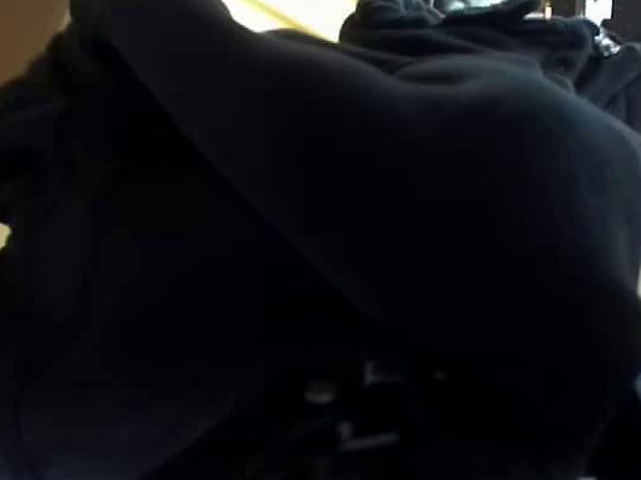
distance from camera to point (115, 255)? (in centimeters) 16.4
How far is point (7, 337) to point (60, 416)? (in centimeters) 2.1
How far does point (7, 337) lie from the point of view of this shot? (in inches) 6.7
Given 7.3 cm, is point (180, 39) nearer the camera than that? No
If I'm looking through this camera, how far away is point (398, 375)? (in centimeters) 12.8
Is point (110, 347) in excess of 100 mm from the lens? Yes
